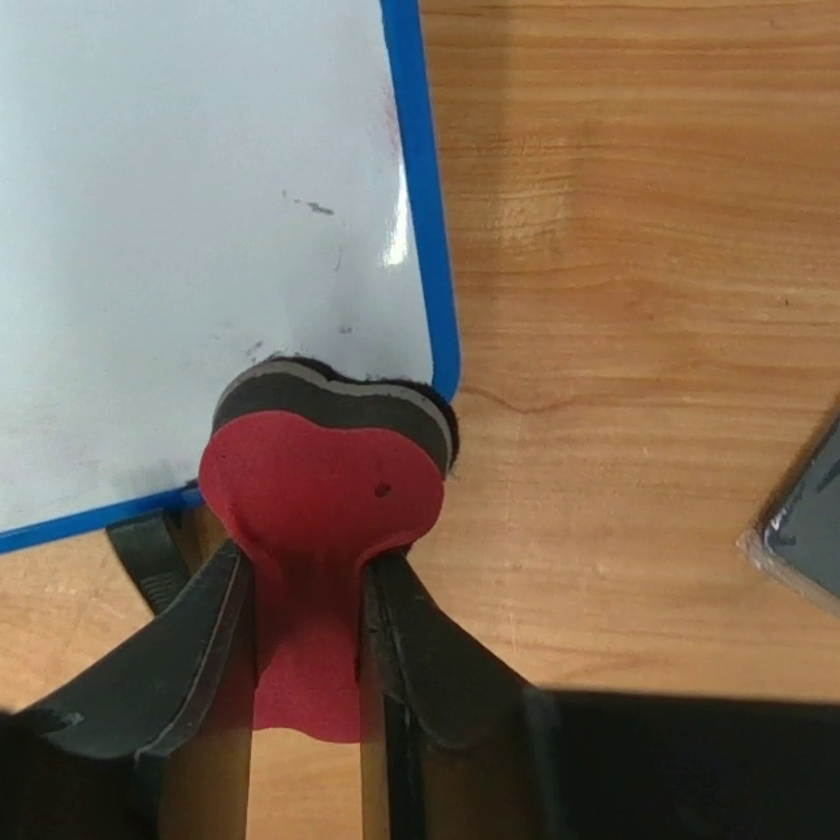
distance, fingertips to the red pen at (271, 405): Not in frame
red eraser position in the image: (324, 489)
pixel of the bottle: No bottle visible
